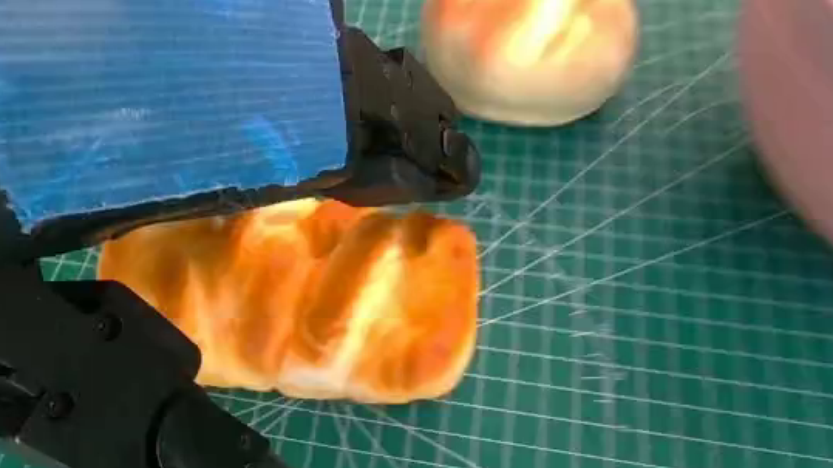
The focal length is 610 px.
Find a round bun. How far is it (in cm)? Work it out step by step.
Position in the image: (530, 28)
Edge pixels: (421, 28), (637, 28)
Span in the image = 637 - 421 = 216 px
Physical span ≈ 7.6 cm
Distance from the camera = focal length × physical span / span in the image = 610 × 7.6 / 216 = 21.5 cm
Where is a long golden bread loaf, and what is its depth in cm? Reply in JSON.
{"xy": [308, 303], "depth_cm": 15.7}
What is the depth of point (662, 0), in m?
0.260
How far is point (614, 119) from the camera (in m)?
0.230
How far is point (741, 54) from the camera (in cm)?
17.9
